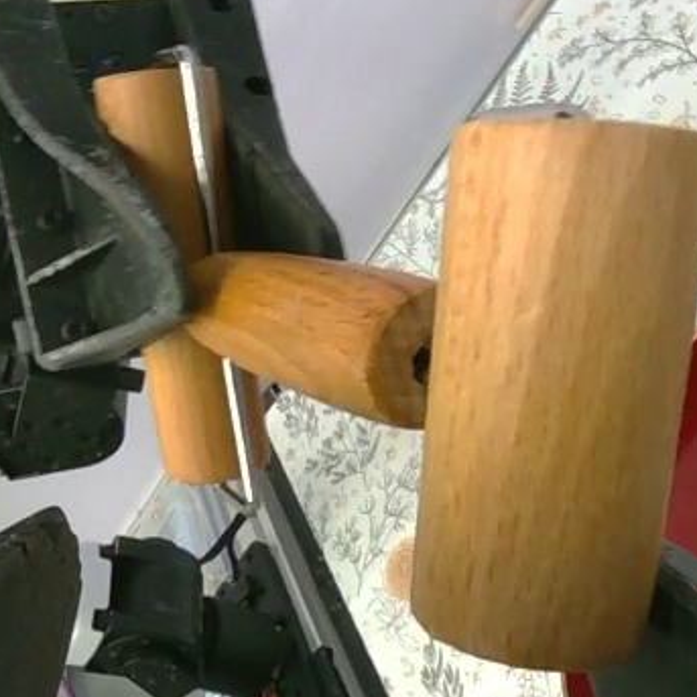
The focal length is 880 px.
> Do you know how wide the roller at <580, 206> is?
Close to 2.9 centimeters.
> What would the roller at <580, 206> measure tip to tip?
It measures roughly 6.1 centimeters.
